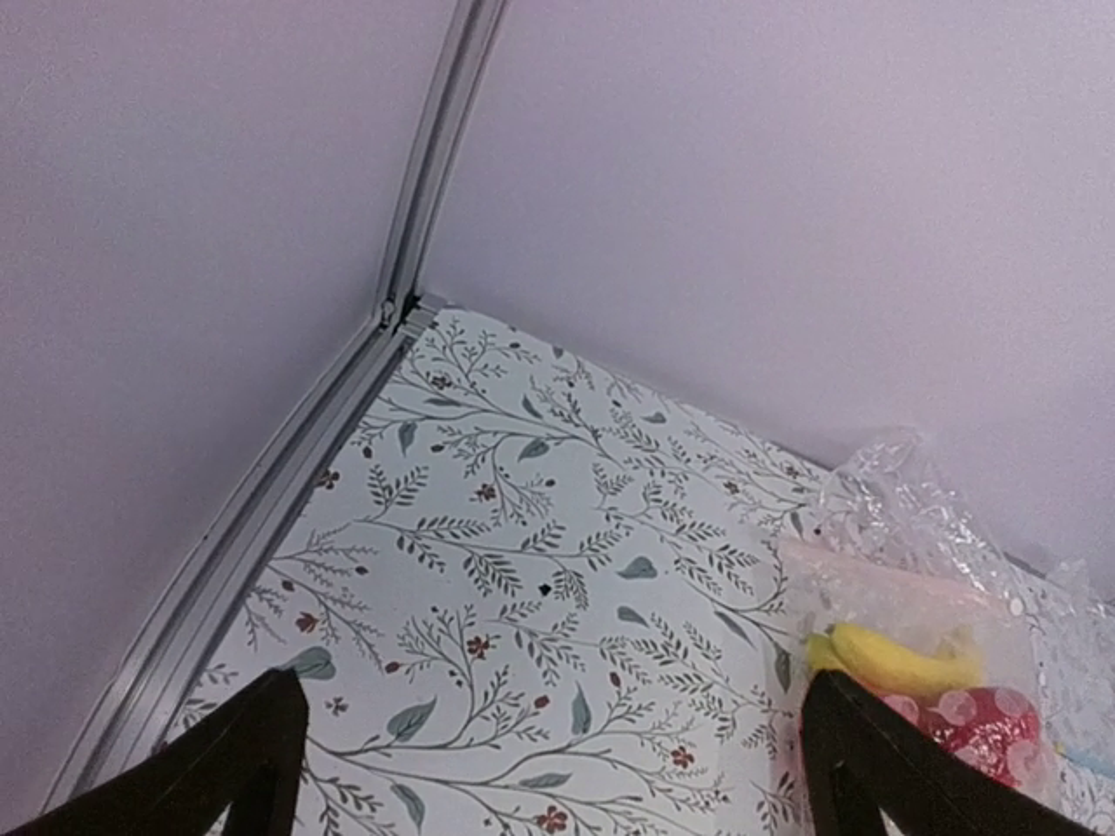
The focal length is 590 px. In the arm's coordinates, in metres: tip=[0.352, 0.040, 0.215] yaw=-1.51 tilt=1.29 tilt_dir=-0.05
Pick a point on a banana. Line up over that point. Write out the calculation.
Banana: at (873, 657)
Where the gripper would land: (396, 828)
Offset right in the picture ≈ 0.279 m
Offset up in the picture ≈ 0.098 m
Picture right, in the arm's axes = (cos(yaw), sin(yaw)) = (cos(-1.51), sin(-1.51)) = (0.061, -0.998)
Picture up, in the arm's axes = (-sin(yaw), cos(yaw)) = (0.998, 0.061)
Move = offset right × picture right + offset up × picture up = 0.279 × (0.061, -0.998) + 0.098 × (0.998, 0.061) = (0.115, -0.272) m
Target = tip + move = (0.352, 0.040) + (0.115, -0.272) = (0.467, -0.232) m
Length of the move = √(0.115² + (-0.272)²) = 0.295 m
Lined up to begin with (within 0.02 m)? 0.295 ≥ 0.02, so no
